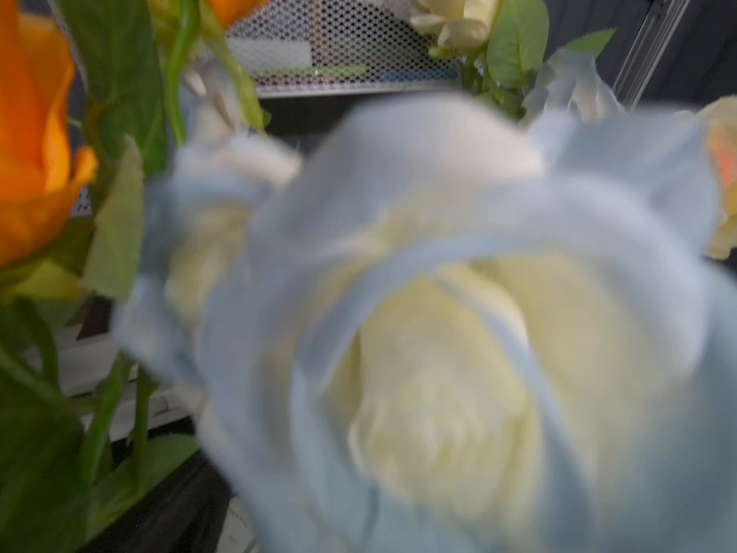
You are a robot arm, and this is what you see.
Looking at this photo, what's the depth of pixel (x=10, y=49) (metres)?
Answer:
0.065 m
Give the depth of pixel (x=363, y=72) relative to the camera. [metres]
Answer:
0.292 m
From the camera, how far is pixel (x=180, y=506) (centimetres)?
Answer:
7.2 cm
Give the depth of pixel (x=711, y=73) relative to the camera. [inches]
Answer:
17.4 in
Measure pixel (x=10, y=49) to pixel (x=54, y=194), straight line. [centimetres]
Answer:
2.8 cm
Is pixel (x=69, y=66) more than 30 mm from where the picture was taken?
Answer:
yes
